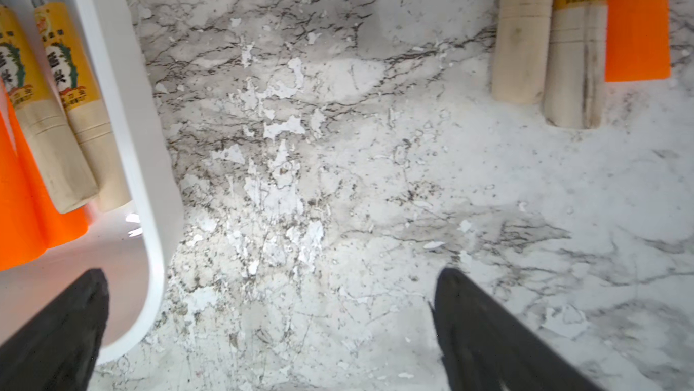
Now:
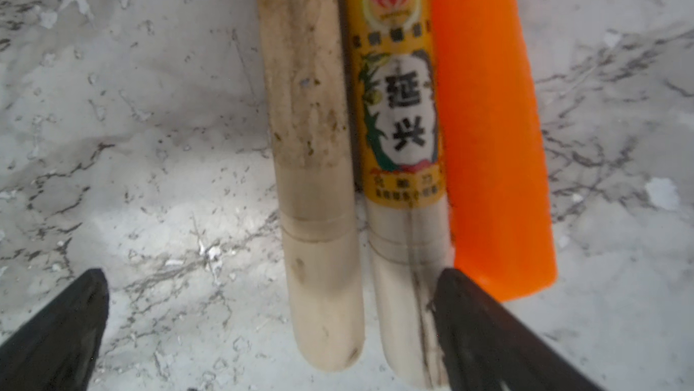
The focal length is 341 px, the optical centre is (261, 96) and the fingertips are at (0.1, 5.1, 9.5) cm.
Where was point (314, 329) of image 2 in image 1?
[519, 73]
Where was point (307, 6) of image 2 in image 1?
out of view
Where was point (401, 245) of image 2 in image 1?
[579, 29]
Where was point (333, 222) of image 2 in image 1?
[542, 7]
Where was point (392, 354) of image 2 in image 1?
[557, 106]
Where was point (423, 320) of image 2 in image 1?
[587, 76]
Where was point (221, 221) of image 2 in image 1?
[452, 27]
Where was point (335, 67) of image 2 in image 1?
out of view
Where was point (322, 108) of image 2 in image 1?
out of view
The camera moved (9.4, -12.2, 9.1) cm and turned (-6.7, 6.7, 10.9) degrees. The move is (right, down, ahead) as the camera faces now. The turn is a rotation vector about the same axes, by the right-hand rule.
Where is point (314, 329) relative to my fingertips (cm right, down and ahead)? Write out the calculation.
Match in image 1: (519, 73)
Lens distortion: small
Corrected for the turn = (519, 73) rotated by (6.7, -6.7, -10.9) degrees = (454, -7)
Parallax in y = -7 − 329 = -336 px
Pixels from centre = -7 − 96 = -103 px
Depth = (focal length × move down − pixels from centre × move ahead) / parallax = (341 × (-12.2) − (-103) × 9.1) / (-336) = (-4160.2 − (-937.3)) / (-336) = -3222.9 / (-336) = 9.6 cm
Right of the camera ≈ 1.5 cm
Down from the camera ≈ 6.1 cm
From the fingertips = (right, down, depth) − fingertips = (1.5, 6.1, 9.6) − (0.1, 5.1, 9.5) = (1.4, 1.0, 0.1) cm
Between the fingers? yes
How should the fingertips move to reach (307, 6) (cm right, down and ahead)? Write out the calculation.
Match in image 1: out of view, so can't triangulate
Depth by eye ≈ 8.6 cm
Right of the camera ≈ 1.1 cm
Down from the camera ≈ -2.1 cm
From the fingertips = (right, down, depth) − fingertips = (1.1, -2.1, 8.6) − (0.1, 5.1, 9.5) = (1.0, -7.2, -0.9) cm
Between the fingers? no
